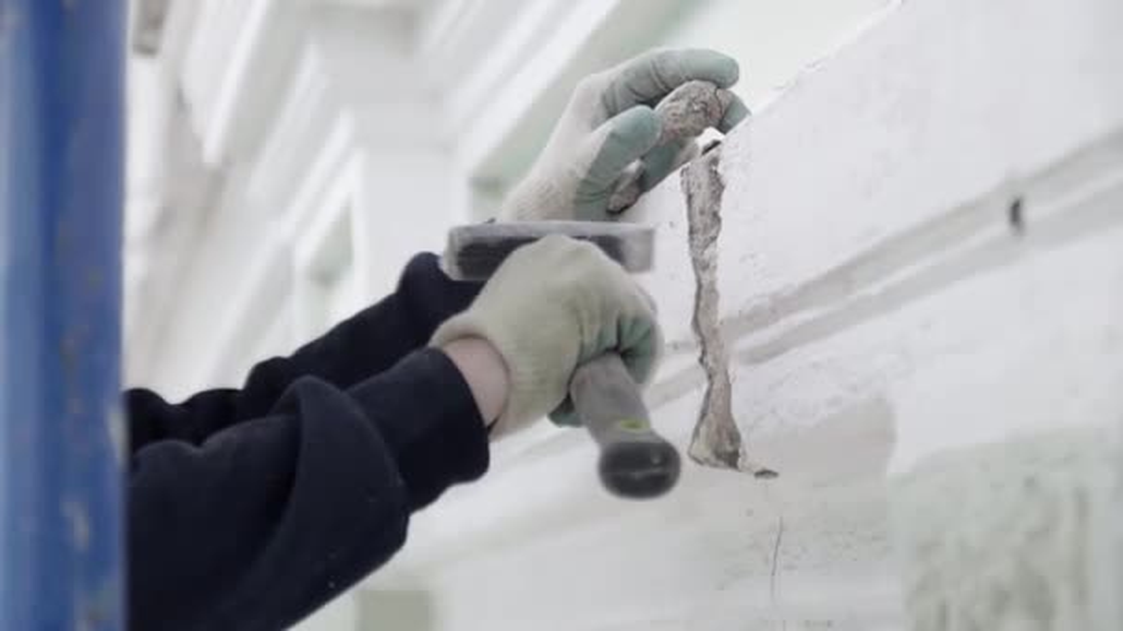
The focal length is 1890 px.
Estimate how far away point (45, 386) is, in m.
0.927
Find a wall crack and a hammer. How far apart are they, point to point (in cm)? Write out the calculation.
Wall crack: pixel (708, 320), depth ≈ 135.6 cm
Hammer: pixel (597, 377), depth ≈ 122.1 cm
Gap in the image plane ≈ 9.0 cm
Depth gap = 135.6 − 122.1 = 13.5 cm
Straight-line distance = √(gap in the image plane² + depth gap²) = √(9.0² + 13.5²) = 16.2 cm
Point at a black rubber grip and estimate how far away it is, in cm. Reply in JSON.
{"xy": [623, 430], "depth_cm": 112.9}
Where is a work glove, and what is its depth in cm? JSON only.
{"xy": [619, 135], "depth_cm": 136.5}
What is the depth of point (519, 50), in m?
1.846
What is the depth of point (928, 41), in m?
1.132
